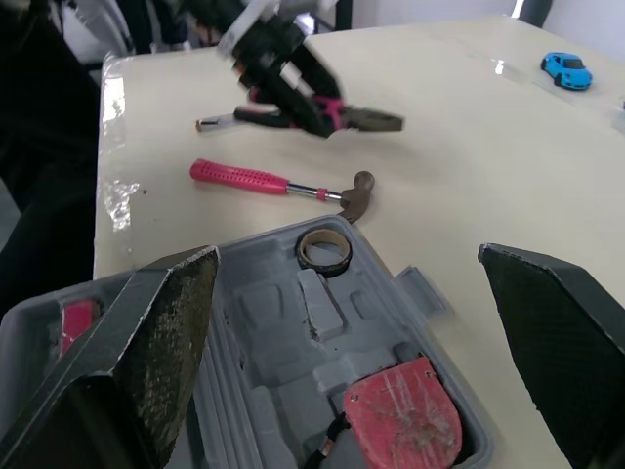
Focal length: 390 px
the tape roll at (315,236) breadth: 43 mm
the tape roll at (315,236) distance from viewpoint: 307 mm
